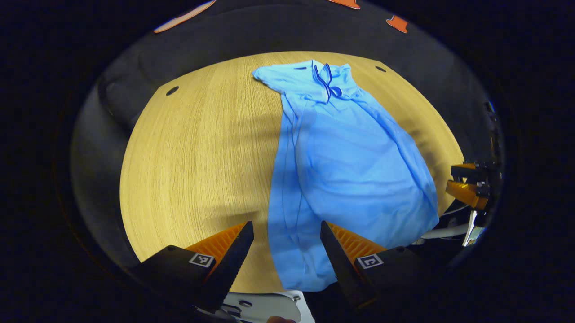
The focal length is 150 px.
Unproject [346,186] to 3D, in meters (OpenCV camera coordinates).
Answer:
(0.084, 0.036, 0.189)

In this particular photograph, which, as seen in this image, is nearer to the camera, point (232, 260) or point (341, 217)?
point (232, 260)

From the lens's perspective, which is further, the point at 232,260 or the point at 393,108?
the point at 393,108

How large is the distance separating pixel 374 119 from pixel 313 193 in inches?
8.58

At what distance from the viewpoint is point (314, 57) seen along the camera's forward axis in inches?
15.30

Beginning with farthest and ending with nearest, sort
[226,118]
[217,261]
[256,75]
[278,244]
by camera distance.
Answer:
1. [256,75]
2. [226,118]
3. [278,244]
4. [217,261]

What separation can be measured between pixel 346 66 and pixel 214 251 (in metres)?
0.52

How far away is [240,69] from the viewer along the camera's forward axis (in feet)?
1.15

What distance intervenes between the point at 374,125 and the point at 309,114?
0.14 meters

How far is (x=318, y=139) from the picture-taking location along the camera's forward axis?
8.57 inches

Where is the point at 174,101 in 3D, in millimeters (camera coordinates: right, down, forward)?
(-341, -218, 296)

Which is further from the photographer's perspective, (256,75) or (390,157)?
(256,75)

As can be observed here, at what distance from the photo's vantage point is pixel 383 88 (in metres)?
0.31

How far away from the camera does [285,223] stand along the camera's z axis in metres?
0.18

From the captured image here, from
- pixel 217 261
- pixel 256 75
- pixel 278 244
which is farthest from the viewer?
pixel 256 75

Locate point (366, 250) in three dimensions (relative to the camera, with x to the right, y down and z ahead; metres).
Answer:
(0.060, 0.073, 0.078)

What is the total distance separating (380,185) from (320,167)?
0.11 meters

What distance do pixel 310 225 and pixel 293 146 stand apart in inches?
5.23

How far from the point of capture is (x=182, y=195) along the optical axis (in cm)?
19.2

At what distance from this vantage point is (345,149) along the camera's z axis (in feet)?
0.69

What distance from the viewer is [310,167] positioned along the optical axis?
0.657ft

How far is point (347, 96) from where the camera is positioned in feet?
0.85

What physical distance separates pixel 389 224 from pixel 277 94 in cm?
35.2
